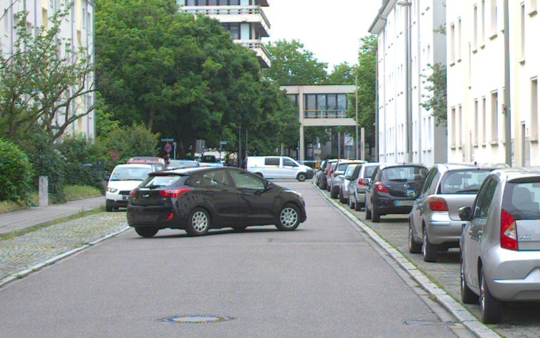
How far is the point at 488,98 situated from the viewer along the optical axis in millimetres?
58035

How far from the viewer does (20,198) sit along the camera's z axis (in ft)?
168

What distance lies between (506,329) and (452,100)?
185 ft

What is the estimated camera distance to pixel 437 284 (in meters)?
21.9

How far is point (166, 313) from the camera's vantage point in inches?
706

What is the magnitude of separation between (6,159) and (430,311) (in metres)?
36.0

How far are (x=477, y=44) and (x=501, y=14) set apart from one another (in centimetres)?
759

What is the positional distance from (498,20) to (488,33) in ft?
8.70

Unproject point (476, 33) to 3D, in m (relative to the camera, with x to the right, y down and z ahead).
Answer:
(7.41, -4.83, 63.16)

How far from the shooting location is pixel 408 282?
22.4 metres

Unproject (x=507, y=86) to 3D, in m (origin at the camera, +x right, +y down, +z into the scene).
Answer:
(6.84, -2.35, 50.48)

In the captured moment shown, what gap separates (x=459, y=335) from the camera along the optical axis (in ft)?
51.6

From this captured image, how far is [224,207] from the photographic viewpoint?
36.6m

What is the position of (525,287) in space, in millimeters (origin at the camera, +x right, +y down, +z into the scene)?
(2338, 1079, 16035)

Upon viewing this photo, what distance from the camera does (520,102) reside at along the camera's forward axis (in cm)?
4830

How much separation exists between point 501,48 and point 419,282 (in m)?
30.7

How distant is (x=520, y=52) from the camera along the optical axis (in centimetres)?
4788

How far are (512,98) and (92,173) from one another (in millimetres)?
29504
